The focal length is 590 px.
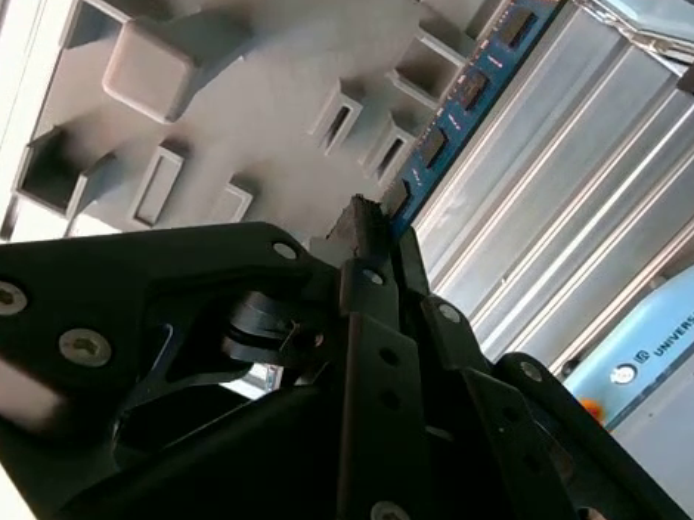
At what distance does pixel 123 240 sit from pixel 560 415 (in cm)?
8.7

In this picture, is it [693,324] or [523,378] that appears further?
[693,324]

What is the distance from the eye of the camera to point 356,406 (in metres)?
0.082

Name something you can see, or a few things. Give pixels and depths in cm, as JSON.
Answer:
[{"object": "tray", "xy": [204, 67], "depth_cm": 22.1}, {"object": "blue board", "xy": [468, 89], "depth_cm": 15.5}]

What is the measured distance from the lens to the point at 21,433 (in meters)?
0.071

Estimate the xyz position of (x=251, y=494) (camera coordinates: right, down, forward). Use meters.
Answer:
(-0.011, 0.028, 0.069)

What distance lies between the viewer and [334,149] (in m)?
0.344

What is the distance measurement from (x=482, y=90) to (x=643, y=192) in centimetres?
28.2

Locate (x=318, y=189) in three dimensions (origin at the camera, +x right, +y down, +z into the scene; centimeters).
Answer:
(-1.9, -4.5, 37.7)

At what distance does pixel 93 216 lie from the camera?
1.269 feet

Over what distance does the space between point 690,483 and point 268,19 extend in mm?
474

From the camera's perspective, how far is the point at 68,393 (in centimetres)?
6.9

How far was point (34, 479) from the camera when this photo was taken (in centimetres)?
6.7

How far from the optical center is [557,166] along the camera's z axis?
14.75 inches

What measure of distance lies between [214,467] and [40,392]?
0.023 m

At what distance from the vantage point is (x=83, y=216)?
0.392 meters

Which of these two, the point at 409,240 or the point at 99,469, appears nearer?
the point at 99,469

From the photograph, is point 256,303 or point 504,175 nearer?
point 256,303
